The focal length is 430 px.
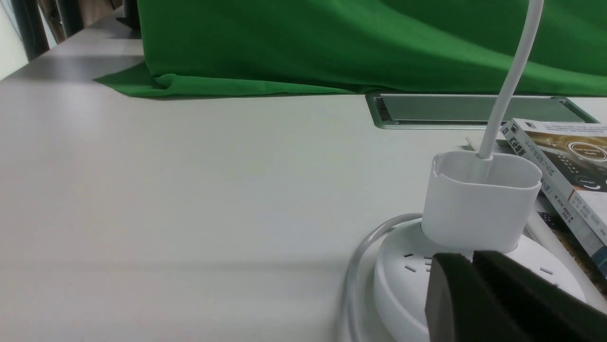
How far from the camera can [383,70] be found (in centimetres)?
61.7

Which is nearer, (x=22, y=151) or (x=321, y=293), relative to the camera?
(x=321, y=293)

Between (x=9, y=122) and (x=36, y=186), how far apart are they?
0.609 feet

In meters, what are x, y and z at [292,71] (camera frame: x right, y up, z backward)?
(-0.018, 0.155, -0.633)

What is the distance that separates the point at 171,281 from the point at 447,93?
481mm

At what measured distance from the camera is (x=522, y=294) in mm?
95

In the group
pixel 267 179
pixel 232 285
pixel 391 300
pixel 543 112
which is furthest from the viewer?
pixel 543 112

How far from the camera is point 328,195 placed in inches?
16.46

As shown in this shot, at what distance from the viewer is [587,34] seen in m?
0.575

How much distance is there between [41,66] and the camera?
2.421 ft

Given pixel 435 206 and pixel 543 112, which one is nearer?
pixel 435 206

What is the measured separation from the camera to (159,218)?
0.390 m

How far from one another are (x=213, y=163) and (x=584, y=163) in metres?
0.360

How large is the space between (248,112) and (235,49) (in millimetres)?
105

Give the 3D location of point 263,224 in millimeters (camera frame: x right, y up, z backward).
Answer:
(-37, -43, -382)

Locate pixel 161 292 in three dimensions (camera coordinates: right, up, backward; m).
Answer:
(-0.105, -0.086, -0.316)

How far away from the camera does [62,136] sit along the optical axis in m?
0.523

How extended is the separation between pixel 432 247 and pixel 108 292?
23.9cm

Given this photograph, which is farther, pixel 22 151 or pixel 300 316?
pixel 22 151

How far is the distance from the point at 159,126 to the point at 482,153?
39.6 cm

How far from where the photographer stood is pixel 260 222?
1.262ft

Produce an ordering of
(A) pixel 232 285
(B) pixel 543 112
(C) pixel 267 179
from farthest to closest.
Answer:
(B) pixel 543 112, (C) pixel 267 179, (A) pixel 232 285

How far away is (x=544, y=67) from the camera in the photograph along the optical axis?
0.606 meters
